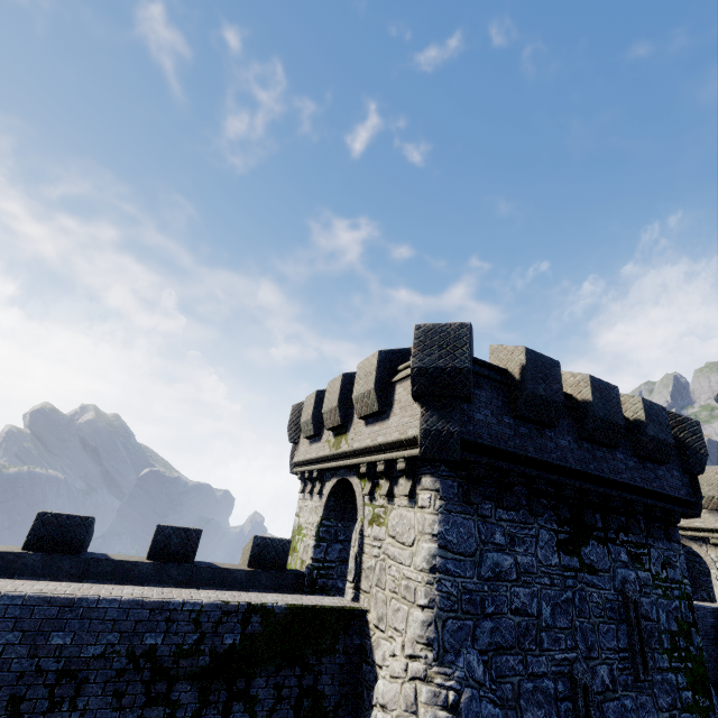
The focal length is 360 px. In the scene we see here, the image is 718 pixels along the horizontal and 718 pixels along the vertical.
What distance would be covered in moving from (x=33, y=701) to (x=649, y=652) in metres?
13.5

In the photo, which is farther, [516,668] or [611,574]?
[611,574]

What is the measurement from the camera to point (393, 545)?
8.72 m

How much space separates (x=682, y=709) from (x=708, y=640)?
350 inches

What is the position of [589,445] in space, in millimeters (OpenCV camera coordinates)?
(6407, 2416, 9977)

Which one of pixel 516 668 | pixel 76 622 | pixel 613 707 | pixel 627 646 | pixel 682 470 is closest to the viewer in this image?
pixel 76 622

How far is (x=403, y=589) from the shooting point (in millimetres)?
7930

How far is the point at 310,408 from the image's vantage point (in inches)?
579

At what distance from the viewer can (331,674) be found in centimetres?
814

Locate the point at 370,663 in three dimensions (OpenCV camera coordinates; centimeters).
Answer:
(27, 693, 816)

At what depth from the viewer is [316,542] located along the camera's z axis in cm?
1249

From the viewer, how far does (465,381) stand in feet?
26.4

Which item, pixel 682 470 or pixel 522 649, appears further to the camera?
pixel 682 470

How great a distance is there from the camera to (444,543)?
24.9 feet

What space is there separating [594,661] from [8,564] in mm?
14515

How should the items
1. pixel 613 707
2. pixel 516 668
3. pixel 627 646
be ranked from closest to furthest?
1. pixel 516 668
2. pixel 613 707
3. pixel 627 646

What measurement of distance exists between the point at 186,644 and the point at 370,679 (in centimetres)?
406

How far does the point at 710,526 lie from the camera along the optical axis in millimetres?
18000

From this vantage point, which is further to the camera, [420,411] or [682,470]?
[682,470]

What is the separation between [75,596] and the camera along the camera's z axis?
6.66 metres

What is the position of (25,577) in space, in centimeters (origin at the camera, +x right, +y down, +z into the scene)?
(-855, 559, 920)

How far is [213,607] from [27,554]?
19.2ft

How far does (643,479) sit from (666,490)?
1.19 m
